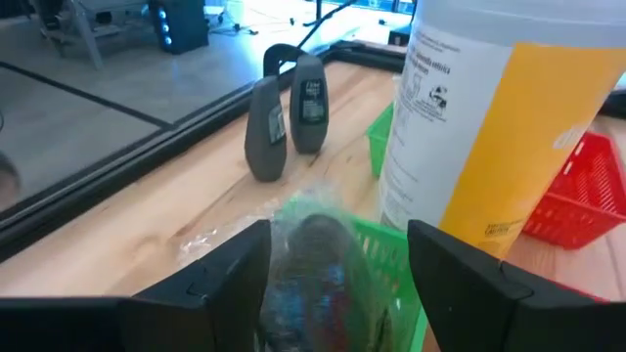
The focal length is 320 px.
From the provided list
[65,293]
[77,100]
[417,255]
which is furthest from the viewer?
[77,100]

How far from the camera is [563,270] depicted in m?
0.27

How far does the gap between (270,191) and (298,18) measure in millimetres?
4568

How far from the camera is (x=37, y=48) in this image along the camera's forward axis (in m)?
3.36

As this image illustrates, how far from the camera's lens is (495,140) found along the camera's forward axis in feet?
0.52

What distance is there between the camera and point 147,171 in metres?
0.36

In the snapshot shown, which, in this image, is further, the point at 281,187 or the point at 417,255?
the point at 281,187

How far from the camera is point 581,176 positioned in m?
0.35

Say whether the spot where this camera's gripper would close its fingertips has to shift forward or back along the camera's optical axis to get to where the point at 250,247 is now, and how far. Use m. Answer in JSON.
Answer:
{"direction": "back", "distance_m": 0.028}

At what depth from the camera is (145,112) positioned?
2288 mm

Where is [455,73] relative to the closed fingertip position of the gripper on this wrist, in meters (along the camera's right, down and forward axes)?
(0.058, -0.070, 0.043)

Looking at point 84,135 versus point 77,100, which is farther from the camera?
point 77,100

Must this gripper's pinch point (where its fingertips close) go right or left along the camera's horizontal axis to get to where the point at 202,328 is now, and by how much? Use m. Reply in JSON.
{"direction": "left", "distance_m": 0.029}

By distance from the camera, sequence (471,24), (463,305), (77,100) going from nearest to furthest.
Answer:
(463,305), (471,24), (77,100)

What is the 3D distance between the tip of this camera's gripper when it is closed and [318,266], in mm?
57

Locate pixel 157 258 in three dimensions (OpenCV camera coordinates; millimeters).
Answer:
(-133, 67, 266)

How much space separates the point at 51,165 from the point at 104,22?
96.67 inches

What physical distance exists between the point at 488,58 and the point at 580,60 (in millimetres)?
36

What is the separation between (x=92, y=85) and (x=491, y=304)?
10.918 feet

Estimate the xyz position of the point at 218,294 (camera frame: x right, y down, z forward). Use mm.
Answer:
(-18, 22, 60)

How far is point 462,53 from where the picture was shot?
0.15 metres

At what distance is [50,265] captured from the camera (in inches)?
10.13

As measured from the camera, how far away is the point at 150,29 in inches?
152.60

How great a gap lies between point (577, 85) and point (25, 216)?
15.86 inches

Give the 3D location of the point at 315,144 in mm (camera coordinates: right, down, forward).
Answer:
(0, -42, 385)
